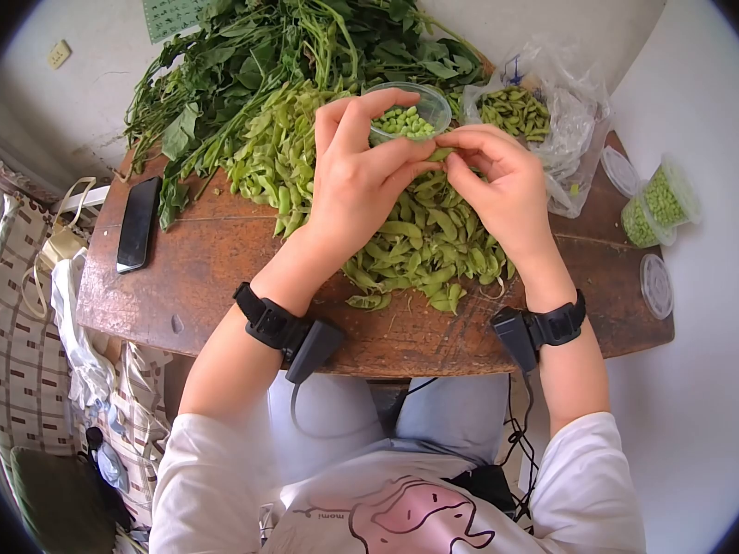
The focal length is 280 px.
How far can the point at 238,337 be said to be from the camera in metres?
0.23

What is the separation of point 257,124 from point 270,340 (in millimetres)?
281

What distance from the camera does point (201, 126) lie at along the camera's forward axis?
1.155 ft

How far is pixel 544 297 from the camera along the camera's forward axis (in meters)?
0.23

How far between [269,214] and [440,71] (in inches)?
12.97

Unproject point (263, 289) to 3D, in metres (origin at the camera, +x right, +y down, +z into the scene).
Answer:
(-0.093, 0.011, 0.237)

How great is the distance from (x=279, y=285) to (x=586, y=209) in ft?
1.50

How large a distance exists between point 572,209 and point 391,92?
0.29m

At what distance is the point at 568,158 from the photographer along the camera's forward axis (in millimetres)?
335

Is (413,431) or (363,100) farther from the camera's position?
(413,431)

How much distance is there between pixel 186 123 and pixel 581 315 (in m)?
0.57

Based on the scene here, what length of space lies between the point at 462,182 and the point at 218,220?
29.8 cm

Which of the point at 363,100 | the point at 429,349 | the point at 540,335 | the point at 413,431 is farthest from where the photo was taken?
the point at 413,431

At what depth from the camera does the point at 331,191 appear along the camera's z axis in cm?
19.9

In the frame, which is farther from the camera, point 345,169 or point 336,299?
point 336,299

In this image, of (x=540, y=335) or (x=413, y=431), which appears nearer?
(x=540, y=335)

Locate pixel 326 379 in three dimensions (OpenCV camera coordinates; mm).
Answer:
(-77, 182, 481)

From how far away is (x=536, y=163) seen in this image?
0.598 feet

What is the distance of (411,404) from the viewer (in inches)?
19.61

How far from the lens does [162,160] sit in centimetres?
37.8

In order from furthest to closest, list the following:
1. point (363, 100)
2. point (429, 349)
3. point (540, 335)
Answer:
point (429, 349)
point (540, 335)
point (363, 100)

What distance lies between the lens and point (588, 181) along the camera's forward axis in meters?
0.32

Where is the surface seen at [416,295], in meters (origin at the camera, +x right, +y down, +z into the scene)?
(0.051, 0.020, 0.304)
